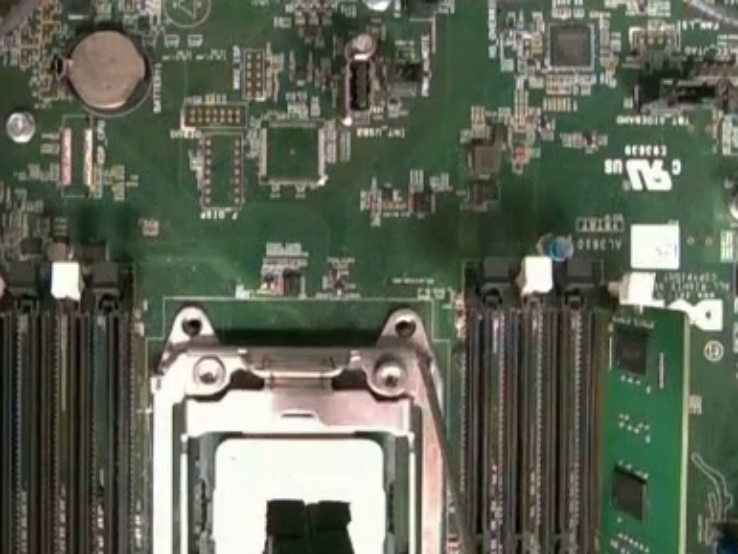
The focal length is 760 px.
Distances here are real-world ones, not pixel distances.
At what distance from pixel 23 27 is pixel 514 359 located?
6.16 inches

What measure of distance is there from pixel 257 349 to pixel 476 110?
0.09 metres

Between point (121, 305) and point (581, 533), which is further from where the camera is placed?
point (581, 533)

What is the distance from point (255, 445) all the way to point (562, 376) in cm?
8.1

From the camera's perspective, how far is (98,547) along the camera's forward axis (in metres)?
0.20

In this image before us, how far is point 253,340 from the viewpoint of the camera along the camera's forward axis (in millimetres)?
200

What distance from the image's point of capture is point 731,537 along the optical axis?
0.22 metres

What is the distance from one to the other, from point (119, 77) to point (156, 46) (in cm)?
1.4

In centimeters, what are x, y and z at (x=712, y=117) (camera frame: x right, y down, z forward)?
(9.1, -4.3, 21.3)

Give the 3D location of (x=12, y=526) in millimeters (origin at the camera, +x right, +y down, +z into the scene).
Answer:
(-93, 66, 192)

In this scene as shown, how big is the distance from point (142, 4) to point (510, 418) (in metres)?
0.15

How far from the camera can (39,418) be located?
192 millimetres

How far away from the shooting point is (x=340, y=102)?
0.20 m

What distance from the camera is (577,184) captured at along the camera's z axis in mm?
209

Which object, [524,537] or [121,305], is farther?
[524,537]

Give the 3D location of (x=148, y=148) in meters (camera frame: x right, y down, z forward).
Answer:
(-0.058, -0.034, 0.195)

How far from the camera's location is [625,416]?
196mm

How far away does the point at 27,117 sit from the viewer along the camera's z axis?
0.619 feet

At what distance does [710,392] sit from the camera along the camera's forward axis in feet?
0.71

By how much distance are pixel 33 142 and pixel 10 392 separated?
0.07m
